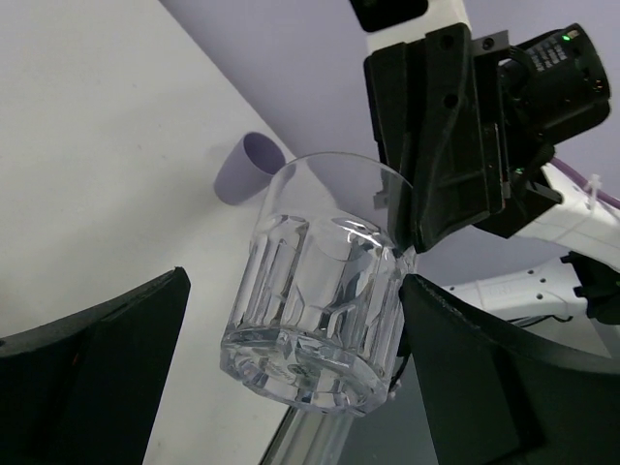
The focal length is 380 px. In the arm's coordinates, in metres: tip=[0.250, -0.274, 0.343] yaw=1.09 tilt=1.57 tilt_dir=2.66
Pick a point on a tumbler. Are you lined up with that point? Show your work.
Tumbler: pixel (320, 292)
Where the gripper would land, going straight down: (293, 279)
Offset right in the picture ≈ 0.000 m
Offset up in the picture ≈ -0.013 m
Picture right, in the arm's axes = (cos(yaw), sin(yaw)) = (cos(1.09), sin(1.09)) = (0.462, 0.887)
Picture up, in the arm's axes = (-sin(yaw), cos(yaw)) = (-0.887, 0.462)
Move = offset right × picture right + offset up × picture up = 0.000 × (0.462, 0.887) + (-0.013) × (-0.887, 0.462) = (0.012, -0.006) m
Goal = tip + move = (0.250, -0.274) + (0.012, -0.006) = (0.262, -0.280) m
Distance to move = √(0.012² + (-0.006)²) = 0.013 m
Lined up (within 0.02 m)? 0.013 < 0.02, so yes
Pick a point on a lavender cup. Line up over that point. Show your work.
Lavender cup: pixel (247, 168)
Where the gripper would land, going straight down: (293, 279)
Offset right in the picture ≈ 0.073 m, ignoring height (the point only appears left of the landing spot because of the viewpoint)
Offset up in the picture ≈ 0.322 m
Picture right, in the arm's axes = (cos(yaw), sin(yaw)) = (cos(1.09), sin(1.09)) = (0.462, 0.887)
Picture up, in the arm's axes = (-sin(yaw), cos(yaw)) = (-0.887, 0.462)
Move = offset right × picture right + offset up × picture up = 0.073 × (0.462, 0.887) + 0.322 × (-0.887, 0.462) = (-0.252, 0.214) m
Goal = tip + move = (0.250, -0.274) + (-0.252, 0.214) = (-0.002, -0.060) m
Distance to move = √((-0.252)² + 0.214²) = 0.331 m
Already lined up (within 0.02 m)? 0.331 ≥ 0.02, so no
